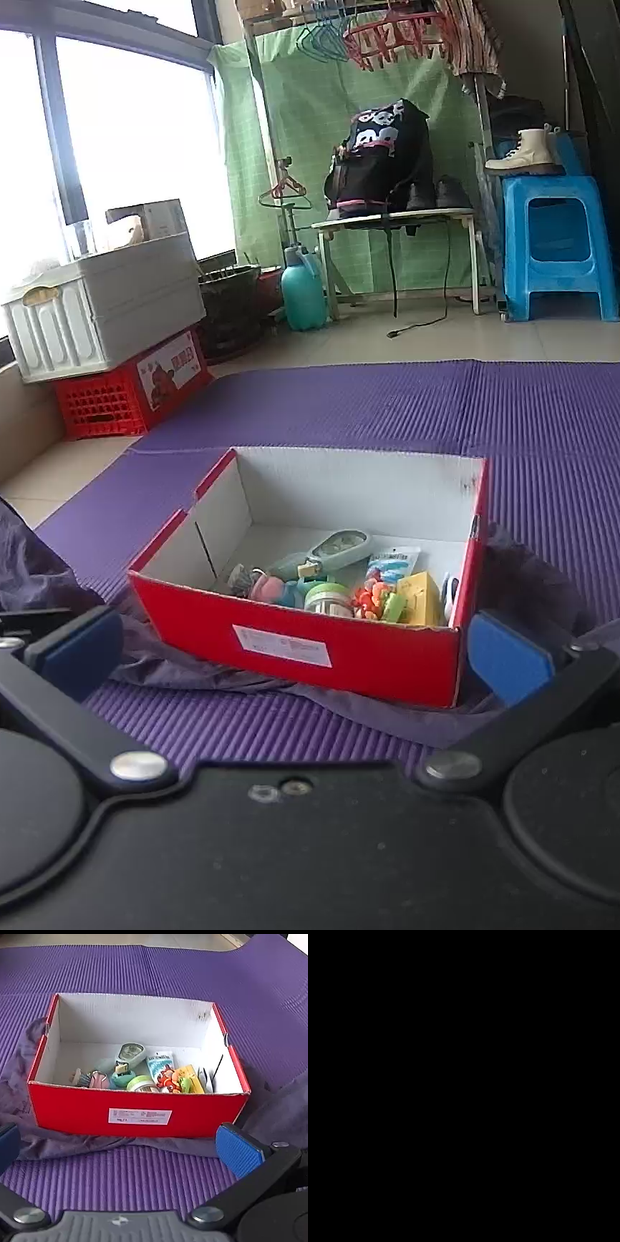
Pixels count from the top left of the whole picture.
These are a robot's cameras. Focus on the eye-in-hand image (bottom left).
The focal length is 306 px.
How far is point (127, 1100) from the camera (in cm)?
35.8
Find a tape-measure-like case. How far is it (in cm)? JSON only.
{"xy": [131, 1052], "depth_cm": 51.5}
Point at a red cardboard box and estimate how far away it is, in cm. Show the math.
Position in the image: (138, 1113)
Edges: (33, 1061), (242, 1070)
Span in the image = √((242 - 33)² + (1070 - 1061)²) = 209 px
Physical span ≈ 27.8 cm
Distance from the camera = focal length · physical span / span in the image = 306 · 27.8 / 209 = 40.7 cm
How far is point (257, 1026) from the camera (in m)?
0.684
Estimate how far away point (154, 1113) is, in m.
0.376
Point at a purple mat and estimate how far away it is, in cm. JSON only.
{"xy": [142, 977], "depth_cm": 87.0}
